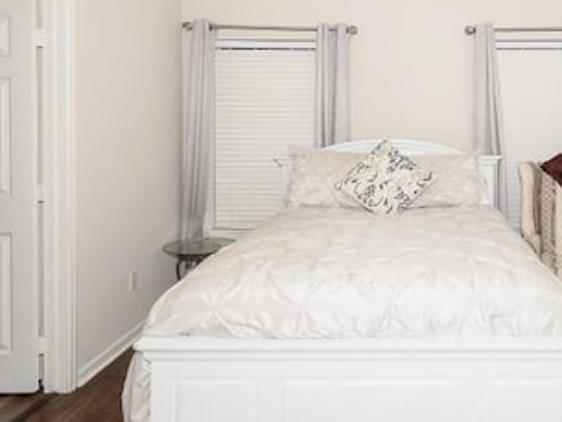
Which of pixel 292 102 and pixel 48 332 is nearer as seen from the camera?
pixel 48 332

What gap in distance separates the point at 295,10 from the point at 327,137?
3.40ft

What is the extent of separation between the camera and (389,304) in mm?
1988

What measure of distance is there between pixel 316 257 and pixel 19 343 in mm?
1743

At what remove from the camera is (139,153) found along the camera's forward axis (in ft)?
12.7

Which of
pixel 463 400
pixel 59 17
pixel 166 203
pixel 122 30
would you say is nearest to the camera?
pixel 463 400

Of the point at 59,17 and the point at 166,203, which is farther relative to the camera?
the point at 166,203

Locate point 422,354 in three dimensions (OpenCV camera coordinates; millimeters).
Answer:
(499, 501, 1939)

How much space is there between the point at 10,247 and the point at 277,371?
1.76 m

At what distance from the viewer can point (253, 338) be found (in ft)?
6.78

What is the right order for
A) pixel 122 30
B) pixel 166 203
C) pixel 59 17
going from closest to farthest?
pixel 59 17 → pixel 122 30 → pixel 166 203

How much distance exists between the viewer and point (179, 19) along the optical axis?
4.42 m

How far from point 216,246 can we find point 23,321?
117 cm

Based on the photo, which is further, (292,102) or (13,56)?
(292,102)

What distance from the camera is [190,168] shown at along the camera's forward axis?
440cm

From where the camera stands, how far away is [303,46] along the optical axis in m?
4.28

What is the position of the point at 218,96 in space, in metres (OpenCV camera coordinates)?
(-0.46, -0.90, 4.48)

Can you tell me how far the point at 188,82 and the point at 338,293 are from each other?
2.90 metres

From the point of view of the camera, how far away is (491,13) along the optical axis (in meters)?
3.98

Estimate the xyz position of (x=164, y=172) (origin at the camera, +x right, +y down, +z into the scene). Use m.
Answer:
(-0.80, -0.29, 4.29)

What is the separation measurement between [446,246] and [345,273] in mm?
527

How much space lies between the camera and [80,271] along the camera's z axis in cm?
326

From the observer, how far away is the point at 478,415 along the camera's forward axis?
1.93m
